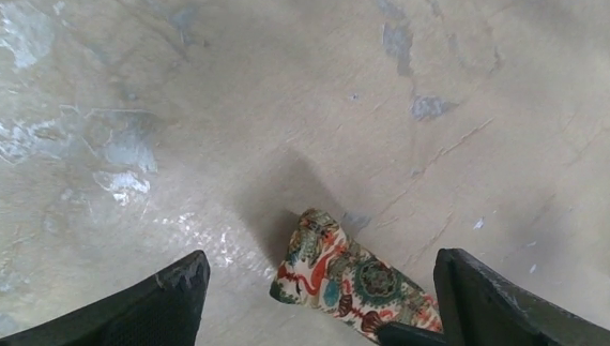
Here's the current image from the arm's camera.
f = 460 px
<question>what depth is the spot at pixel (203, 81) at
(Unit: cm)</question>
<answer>18.4 cm</answer>
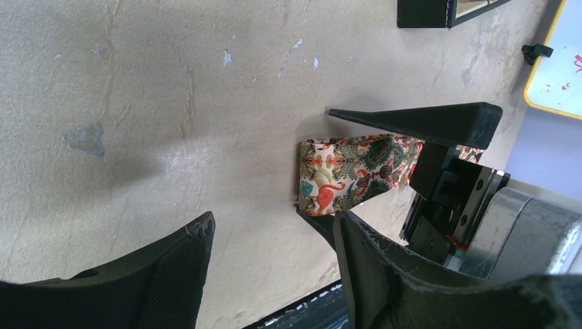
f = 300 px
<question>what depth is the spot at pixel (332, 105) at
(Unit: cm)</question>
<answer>24.1 cm</answer>
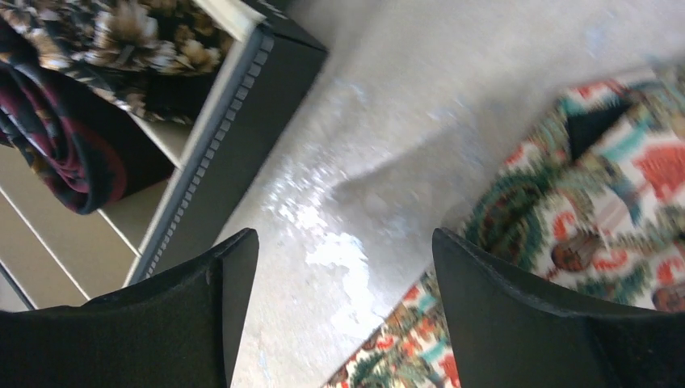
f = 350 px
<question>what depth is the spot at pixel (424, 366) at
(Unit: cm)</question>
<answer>16.8 cm</answer>
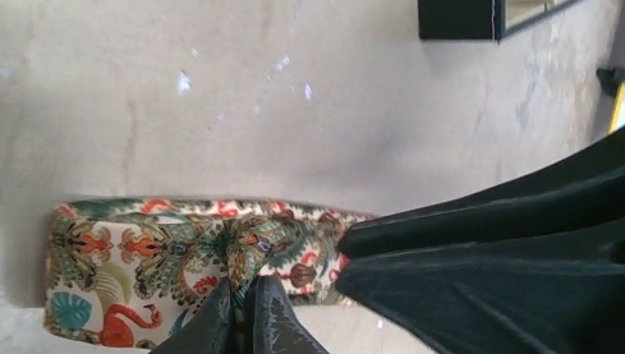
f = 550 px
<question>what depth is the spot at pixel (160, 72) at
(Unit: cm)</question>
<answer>19.8 cm</answer>
